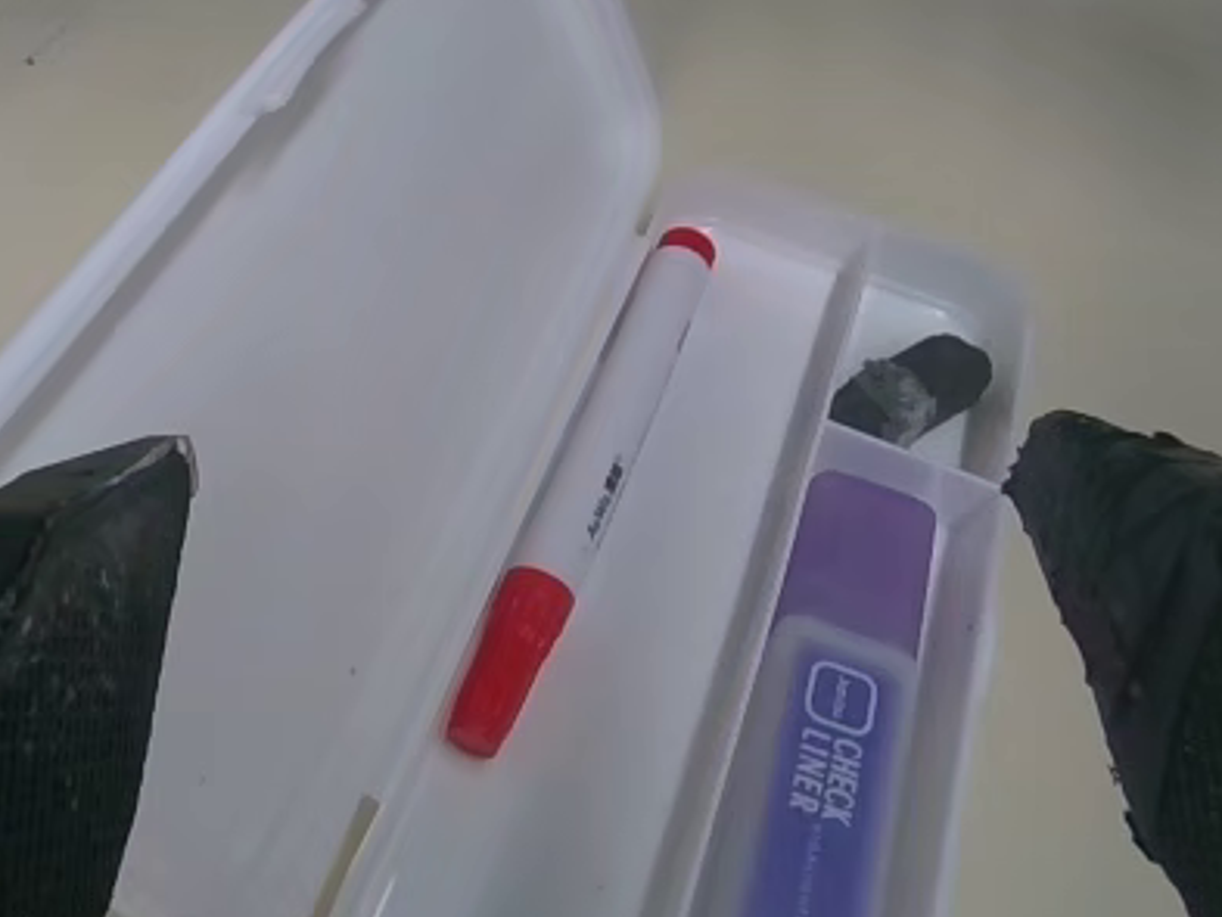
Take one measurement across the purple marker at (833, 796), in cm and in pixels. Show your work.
Physical size ≈ 2.7 cm
Edges: (729, 781), (895, 805)
Size in the image = sqrt((895 - 729)^2 + (805 - 781)^2) = 168 px
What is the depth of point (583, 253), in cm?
26.8
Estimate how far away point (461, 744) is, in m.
0.203
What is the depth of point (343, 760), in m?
0.195
